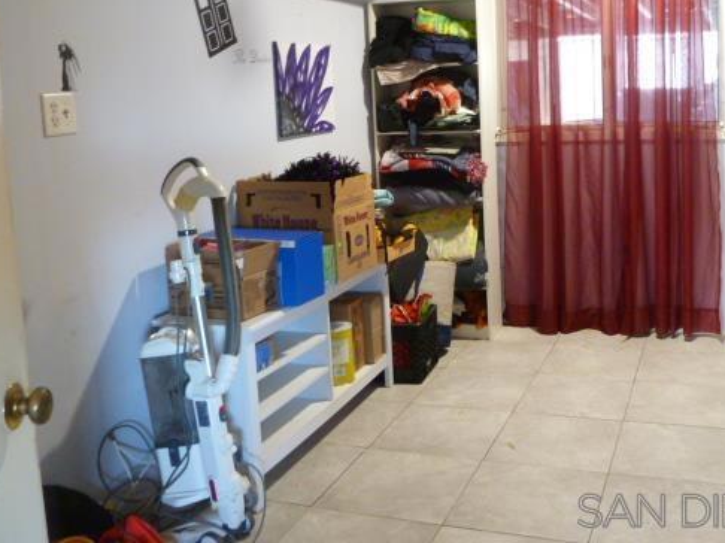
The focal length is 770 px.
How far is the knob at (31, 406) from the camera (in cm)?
101.0
